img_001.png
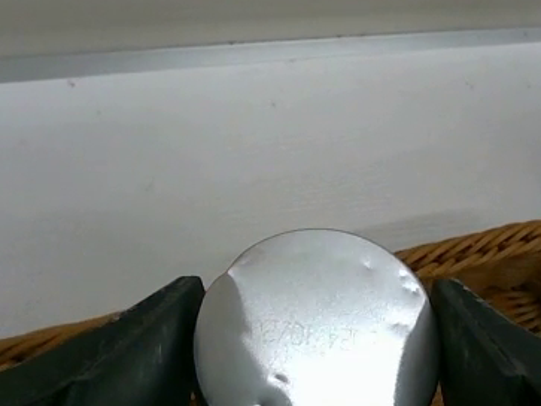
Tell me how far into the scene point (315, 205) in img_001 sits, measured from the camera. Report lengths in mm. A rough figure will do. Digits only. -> 329
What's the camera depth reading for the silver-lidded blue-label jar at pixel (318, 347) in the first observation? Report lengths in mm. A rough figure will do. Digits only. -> 131
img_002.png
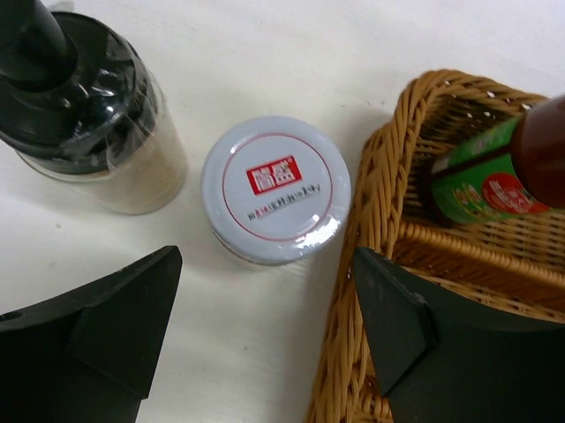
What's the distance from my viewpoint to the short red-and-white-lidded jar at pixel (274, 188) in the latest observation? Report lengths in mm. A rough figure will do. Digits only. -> 139
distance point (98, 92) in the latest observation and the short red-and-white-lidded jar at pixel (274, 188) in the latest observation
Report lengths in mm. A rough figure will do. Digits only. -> 72
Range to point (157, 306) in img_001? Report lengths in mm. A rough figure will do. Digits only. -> 125
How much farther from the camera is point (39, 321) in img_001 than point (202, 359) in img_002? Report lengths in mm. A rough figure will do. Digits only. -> 76
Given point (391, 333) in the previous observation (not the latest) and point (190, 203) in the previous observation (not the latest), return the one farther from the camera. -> point (190, 203) in the previous observation (not the latest)
